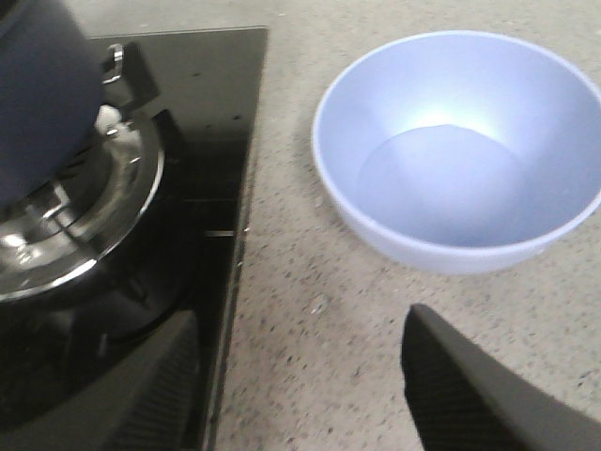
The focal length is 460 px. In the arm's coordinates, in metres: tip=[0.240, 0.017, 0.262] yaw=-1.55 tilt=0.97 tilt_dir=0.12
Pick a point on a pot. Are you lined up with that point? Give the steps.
Pot: pixel (38, 94)
Spot straight below the gripper: (348, 435)
Error right in the image ≈ -0.131 m
Error up in the image ≈ 0.139 m
Image right, in the arm's axes = (cos(yaw), sin(yaw)) = (cos(-1.55), sin(-1.55)) = (0.021, -1.000)
Image up, in the arm's axes = (-sin(yaw), cos(yaw)) = (1.000, 0.021)
Move = error right × image right + error up × image up = -0.131 × (0.021, -1.000) + 0.139 × (1.000, 0.021) = (0.136, 0.134) m
New position = tip + move = (0.240, 0.017) + (0.136, 0.134) = (0.376, 0.151) m
Length of the move = √(0.136² + 0.134²) = 0.191 m
Lined up (within 0.02 m)? 0.191 ≥ 0.02, so no
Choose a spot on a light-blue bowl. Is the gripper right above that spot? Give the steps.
Light-blue bowl: pixel (460, 151)
Spot straight below the gripper: (348, 435)
Error right in the image ≈ 0.087 m
Error up in the image ≈ 0.163 m
Image right, in the arm's axes = (cos(yaw), sin(yaw)) = (cos(-1.55), sin(-1.55)) = (0.021, -1.000)
Image up, in the arm's axes = (-sin(yaw), cos(yaw)) = (1.000, 0.021)
Move = error right × image right + error up × image up = 0.087 × (0.021, -1.000) + 0.163 × (1.000, 0.021) = (0.165, -0.084) m
New position = tip + move = (0.240, 0.017) + (0.165, -0.084) = (0.405, -0.067) m
Length of the move = √(0.165² + (-0.084)²) = 0.185 m
Lined up (within 0.02 m)? 0.185 ≥ 0.02, so no
